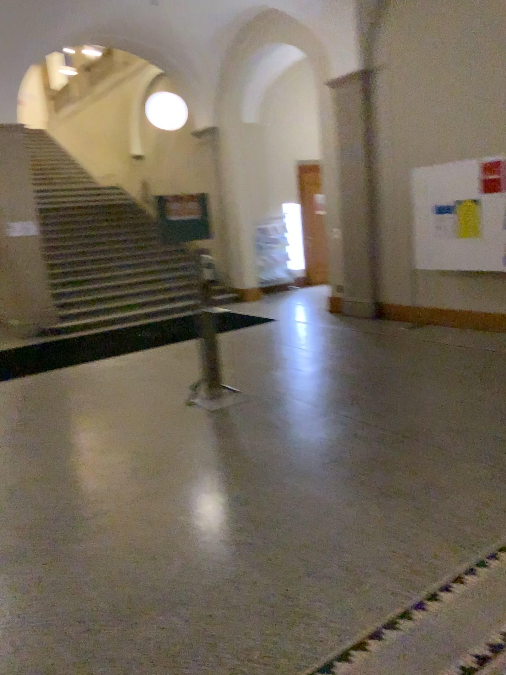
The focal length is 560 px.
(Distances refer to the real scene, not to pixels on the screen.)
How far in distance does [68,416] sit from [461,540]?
341 cm

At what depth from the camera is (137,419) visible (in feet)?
15.1

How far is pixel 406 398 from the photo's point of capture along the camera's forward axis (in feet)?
14.8

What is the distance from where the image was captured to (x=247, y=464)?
3600mm

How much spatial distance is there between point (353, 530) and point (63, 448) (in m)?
2.35

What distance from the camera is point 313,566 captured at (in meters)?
2.48

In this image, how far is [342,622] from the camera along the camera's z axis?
2137mm

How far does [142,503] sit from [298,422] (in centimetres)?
145

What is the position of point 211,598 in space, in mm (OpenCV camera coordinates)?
(-171, 1117, 2326)

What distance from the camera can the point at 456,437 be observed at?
371 centimetres

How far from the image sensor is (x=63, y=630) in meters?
2.22

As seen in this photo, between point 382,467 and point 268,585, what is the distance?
4.11 ft

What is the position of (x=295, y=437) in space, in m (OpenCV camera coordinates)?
(0.31, 0.76, 3.94)

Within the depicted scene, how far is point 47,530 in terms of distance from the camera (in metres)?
3.01

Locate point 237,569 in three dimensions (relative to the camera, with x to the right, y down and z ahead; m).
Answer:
(-0.07, 1.07, 2.51)

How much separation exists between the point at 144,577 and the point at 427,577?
4.03 ft

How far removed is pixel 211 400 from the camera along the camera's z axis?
485cm
